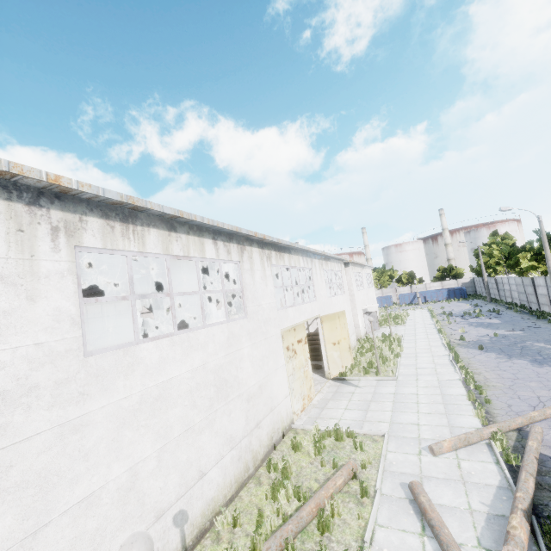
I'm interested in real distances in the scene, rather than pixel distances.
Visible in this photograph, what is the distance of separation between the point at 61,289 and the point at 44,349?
3.39 feet

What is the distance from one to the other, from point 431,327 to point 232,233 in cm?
2721

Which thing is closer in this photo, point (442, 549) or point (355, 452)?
point (442, 549)

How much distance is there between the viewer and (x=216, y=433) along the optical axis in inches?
301

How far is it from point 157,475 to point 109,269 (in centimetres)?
1396

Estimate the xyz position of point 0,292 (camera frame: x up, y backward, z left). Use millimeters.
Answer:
(-253, -4145, 4138)

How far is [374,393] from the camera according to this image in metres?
14.0

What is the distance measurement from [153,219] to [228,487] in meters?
7.58

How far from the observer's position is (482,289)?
2024 inches

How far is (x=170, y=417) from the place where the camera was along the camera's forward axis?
6.42 meters

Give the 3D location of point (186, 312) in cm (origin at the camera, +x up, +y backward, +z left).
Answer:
(-590, -4444, 1437)

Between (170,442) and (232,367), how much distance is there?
9.28 ft

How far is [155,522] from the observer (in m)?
5.68

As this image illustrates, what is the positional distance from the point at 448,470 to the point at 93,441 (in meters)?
8.95

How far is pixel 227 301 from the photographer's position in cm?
3144

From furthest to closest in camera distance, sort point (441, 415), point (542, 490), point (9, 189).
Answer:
point (441, 415), point (542, 490), point (9, 189)

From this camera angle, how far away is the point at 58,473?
441cm

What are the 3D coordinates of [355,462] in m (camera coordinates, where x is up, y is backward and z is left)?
(-5.90, -8.68, -2.51)

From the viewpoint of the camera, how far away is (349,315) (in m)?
24.3

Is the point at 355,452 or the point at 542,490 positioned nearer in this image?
the point at 542,490

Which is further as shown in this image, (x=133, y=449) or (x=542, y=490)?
(x=542, y=490)

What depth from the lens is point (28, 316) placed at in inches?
173

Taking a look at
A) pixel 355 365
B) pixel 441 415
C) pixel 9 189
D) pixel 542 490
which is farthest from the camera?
pixel 355 365
